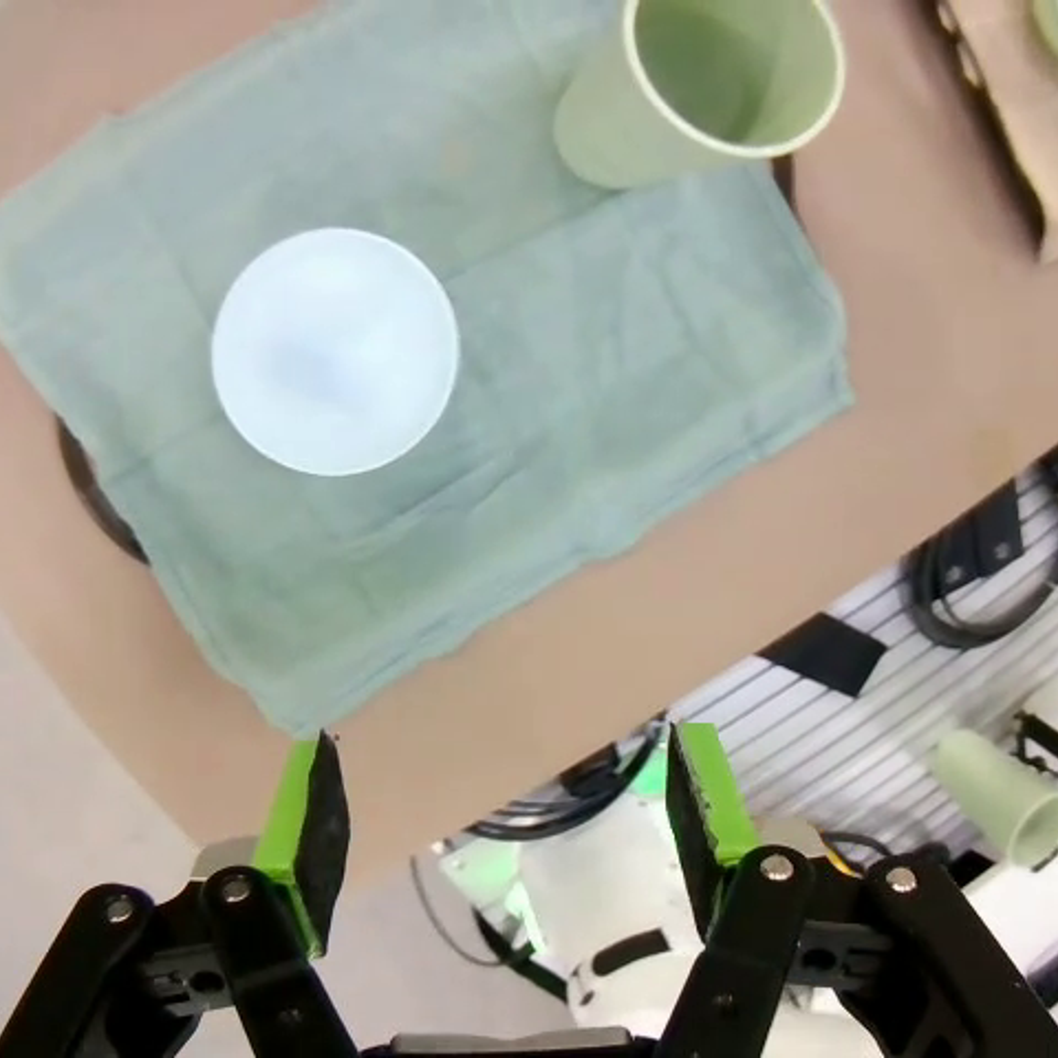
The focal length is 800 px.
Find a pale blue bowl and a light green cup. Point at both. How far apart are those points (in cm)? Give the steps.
Pale blue bowl: pixel (331, 351), depth ≈ 35.5 cm
Light green cup: pixel (708, 84), depth ≈ 33.1 cm
Gap in the image plane ≈ 21.7 cm
Depth gap = 35.5 - 33.1 = 2.4 cm
Total distance = √(gap in the image plane² + depth gap²) = √(21.7² + 2.4²) = 21.8 cm
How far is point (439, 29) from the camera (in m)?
0.357
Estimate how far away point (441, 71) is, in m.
0.366
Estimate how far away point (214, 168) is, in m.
0.358
